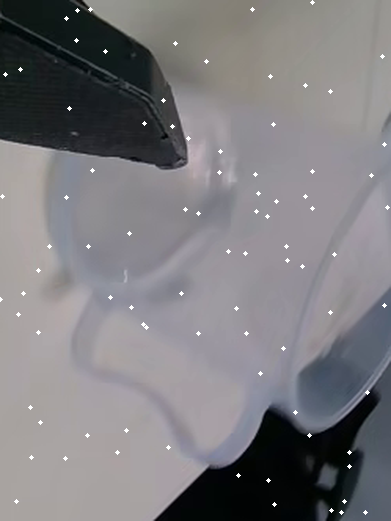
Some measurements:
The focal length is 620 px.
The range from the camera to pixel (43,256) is 23.1 cm.
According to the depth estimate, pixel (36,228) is 22.4 cm from the camera.
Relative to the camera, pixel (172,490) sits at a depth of 38.8 cm.
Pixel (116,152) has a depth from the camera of 9.7 cm.
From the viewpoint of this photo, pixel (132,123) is 8.3 cm away.
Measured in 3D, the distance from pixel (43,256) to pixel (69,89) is 16.7 cm.
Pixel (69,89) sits 7.0 cm from the camera.
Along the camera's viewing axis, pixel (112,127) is 8.4 cm out.
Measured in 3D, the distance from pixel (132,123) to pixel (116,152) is 1.5 cm.
